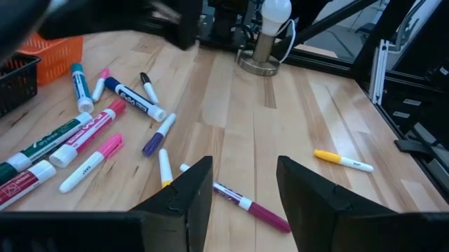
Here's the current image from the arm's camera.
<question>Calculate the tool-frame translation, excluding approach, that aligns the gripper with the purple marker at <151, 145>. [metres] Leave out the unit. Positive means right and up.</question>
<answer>[-0.10, -0.06]</answer>
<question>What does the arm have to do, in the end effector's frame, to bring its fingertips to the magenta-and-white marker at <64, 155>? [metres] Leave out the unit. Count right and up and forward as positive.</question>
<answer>[-0.18, -0.05, 0.11]</answer>
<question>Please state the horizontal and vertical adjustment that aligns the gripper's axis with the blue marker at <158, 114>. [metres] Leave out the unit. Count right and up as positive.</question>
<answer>[-0.10, -0.03]</answer>
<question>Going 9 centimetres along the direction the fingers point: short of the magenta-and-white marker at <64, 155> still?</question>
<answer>yes</answer>
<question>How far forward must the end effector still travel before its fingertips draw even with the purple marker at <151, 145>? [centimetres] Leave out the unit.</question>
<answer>15</answer>
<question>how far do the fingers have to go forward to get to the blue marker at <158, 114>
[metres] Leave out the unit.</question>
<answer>0.21</answer>
